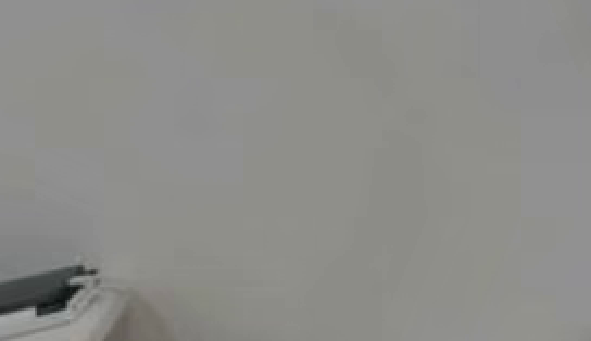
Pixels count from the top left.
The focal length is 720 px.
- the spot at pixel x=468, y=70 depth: 65.1 centimetres.
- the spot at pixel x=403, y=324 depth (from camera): 70.3 centimetres.
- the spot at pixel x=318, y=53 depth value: 65.6 centimetres.
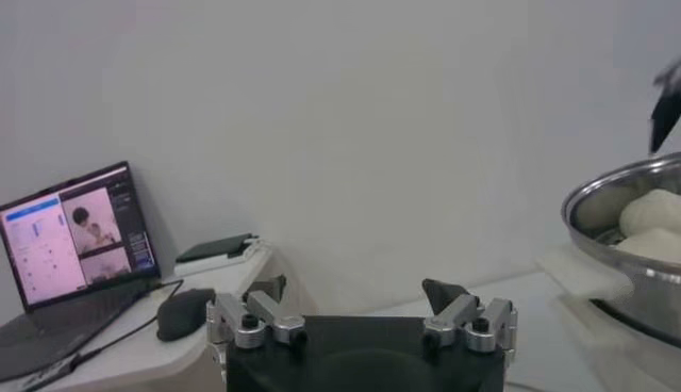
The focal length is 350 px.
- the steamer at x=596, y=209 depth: 43.2 centimetres.
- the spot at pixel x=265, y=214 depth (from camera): 71.4 centimetres.
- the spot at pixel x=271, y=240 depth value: 72.5 centimetres.
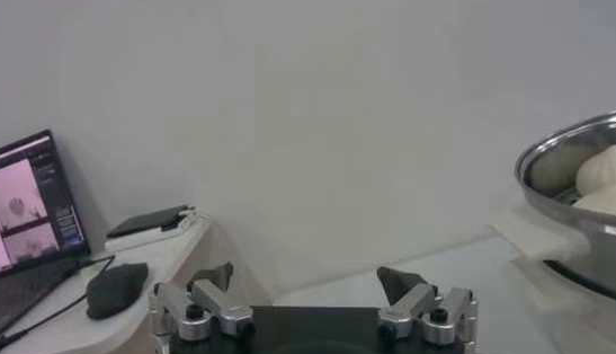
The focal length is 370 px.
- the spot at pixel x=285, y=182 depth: 68.4 centimetres.
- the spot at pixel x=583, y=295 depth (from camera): 32.3 centimetres.
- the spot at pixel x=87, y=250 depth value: 69.4 centimetres.
